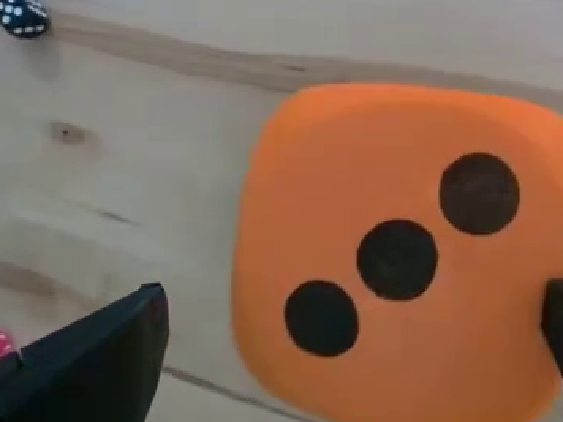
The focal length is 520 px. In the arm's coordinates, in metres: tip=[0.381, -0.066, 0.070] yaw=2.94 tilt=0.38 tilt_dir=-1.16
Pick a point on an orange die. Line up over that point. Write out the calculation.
Orange die: at (411, 278)
Spot straight below the gripper: (375, 306)
Offset right in the picture ≈ 0.008 m
Offset up in the picture ≈ 0.006 m
Picture right, in the arm's axes = (cos(yaw), sin(yaw)) = (cos(2.94), sin(2.94)) = (-0.980, 0.200)
Picture up, in the arm's axes = (-sin(yaw), cos(yaw)) = (-0.200, -0.980)
Move = offset right × picture right + offset up × picture up = 0.008 × (-0.980, 0.200) + 0.006 × (-0.200, -0.980) = (-0.009, -0.004) m
New position = tip + move = (0.381, -0.066) + (-0.009, -0.004) = (0.372, -0.070) m
Length of the move = √((-0.009)² + (-0.004)²) = 0.010 m
Lined up already (within 0.02 m)? 0.010 < 0.02, so yes
